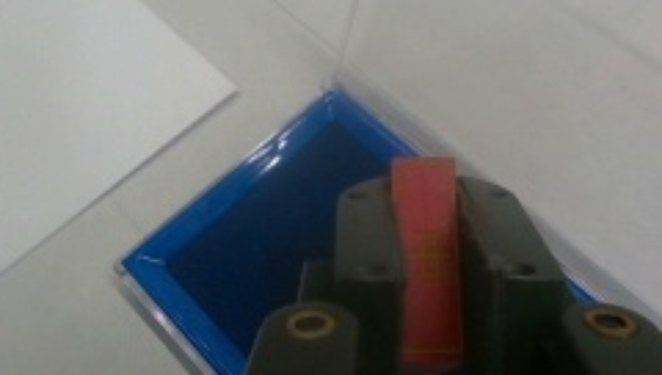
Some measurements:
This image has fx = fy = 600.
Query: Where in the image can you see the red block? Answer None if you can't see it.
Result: (426, 260)
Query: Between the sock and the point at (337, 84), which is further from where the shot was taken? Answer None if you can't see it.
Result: None
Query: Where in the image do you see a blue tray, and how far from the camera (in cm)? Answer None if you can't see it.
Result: (241, 238), 16.9 centimeters
